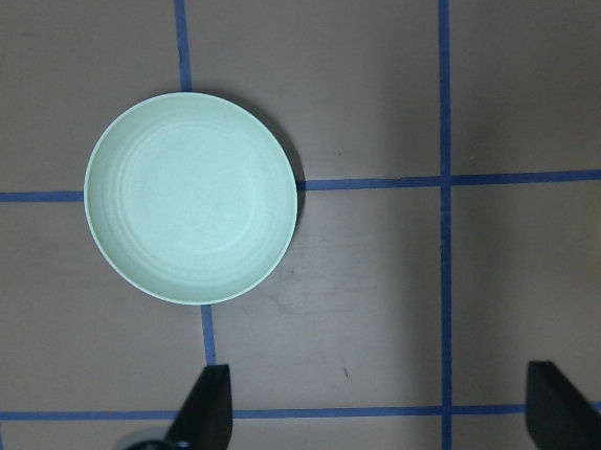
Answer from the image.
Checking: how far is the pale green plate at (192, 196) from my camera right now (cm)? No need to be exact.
Depth: 47 centimetres.
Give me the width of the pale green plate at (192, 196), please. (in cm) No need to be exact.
roughly 20 centimetres
